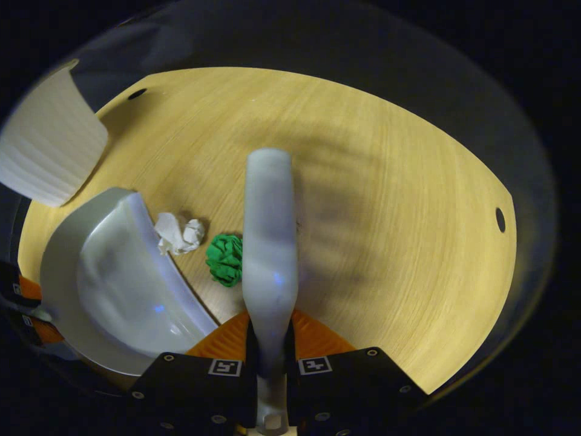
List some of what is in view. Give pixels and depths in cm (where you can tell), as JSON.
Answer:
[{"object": "white wad", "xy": [180, 234], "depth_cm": 14.4}, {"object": "bin", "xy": [50, 151]}, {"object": "green wad", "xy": [224, 259], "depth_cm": 15.5}]

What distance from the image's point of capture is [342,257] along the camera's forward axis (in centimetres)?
17.1

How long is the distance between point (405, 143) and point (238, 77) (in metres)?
0.313

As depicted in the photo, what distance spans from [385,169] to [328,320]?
0.197 m

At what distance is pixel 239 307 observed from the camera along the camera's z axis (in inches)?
5.95

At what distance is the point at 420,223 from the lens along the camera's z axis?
0.191 m

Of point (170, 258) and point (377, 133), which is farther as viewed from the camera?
point (377, 133)

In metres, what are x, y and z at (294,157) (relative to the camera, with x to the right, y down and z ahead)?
(0.006, -0.074, 0.202)

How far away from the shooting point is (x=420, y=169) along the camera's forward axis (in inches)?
8.61

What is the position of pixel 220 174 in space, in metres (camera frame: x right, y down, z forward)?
(-0.072, -0.053, 0.189)

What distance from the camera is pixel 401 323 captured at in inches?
5.92

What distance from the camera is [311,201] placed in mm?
187

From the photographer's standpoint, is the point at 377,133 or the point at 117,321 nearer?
the point at 117,321

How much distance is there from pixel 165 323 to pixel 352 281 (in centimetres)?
19.0

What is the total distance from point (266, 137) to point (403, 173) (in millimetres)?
176

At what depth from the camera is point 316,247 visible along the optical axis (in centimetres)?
17.3

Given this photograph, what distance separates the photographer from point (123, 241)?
0.156 metres
